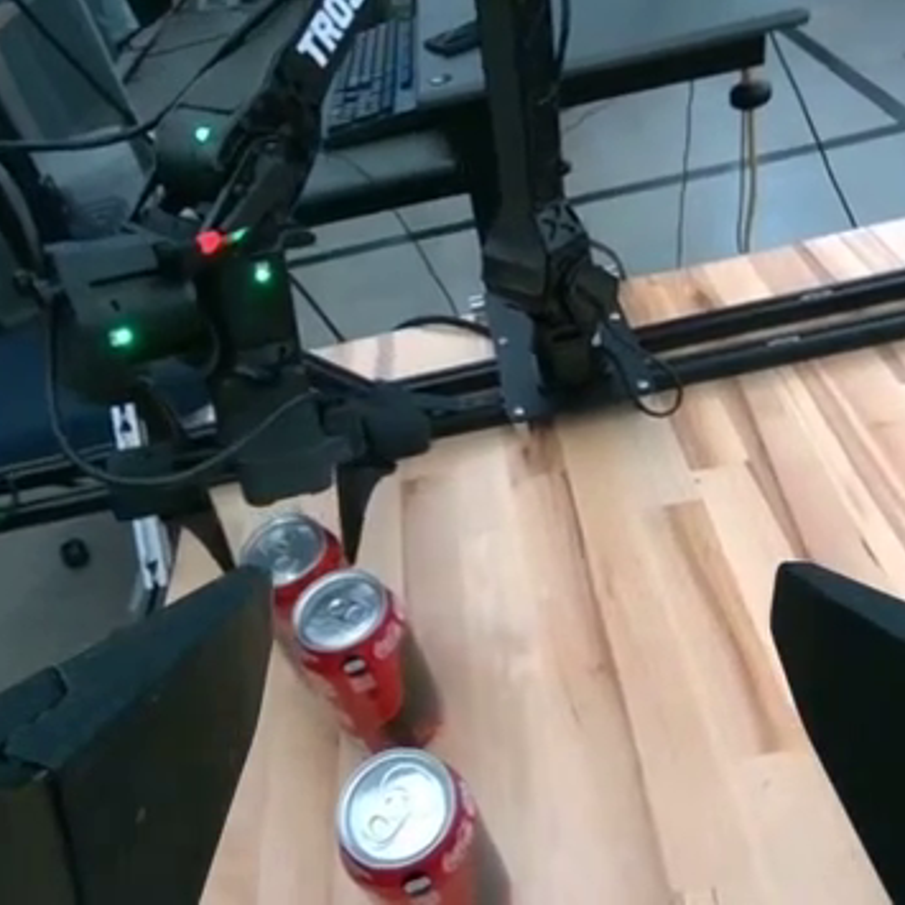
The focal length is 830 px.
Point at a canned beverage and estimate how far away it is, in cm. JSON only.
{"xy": [363, 658], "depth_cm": 44.5}
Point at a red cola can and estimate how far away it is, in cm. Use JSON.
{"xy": [414, 839], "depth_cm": 35.5}
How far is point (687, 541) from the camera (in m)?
0.594
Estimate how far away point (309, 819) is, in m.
0.501
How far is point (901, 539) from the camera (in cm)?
55.7
